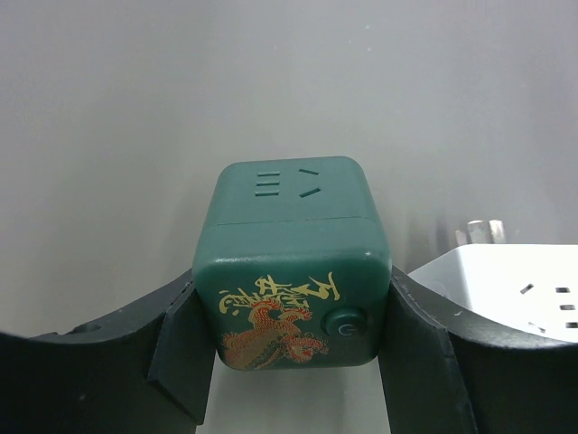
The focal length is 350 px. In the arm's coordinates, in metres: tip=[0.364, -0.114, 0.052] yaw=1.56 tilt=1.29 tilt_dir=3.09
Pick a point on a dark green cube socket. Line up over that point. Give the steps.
Dark green cube socket: pixel (294, 262)
Spot straight below the gripper: (295, 263)
Offset right in the picture ≈ -0.006 m
Offset up in the picture ≈ -0.015 m
Picture right, in the arm's axes = (cos(yaw), sin(yaw)) = (cos(1.56), sin(1.56)) = (0.011, 1.000)
Picture up, in the arm's axes = (-sin(yaw), cos(yaw)) = (-1.000, 0.011)
Move = offset right × picture right + offset up × picture up = -0.006 × (0.011, 1.000) + (-0.015) × (-1.000, 0.011) = (0.015, -0.006) m
Target = tip + move = (0.364, -0.114) + (0.015, -0.006) = (0.379, -0.120) m
Distance to move = √(0.015² + (-0.006)²) = 0.016 m
Lined up to begin with (within 0.02 m)? 0.016 < 0.02, so yes
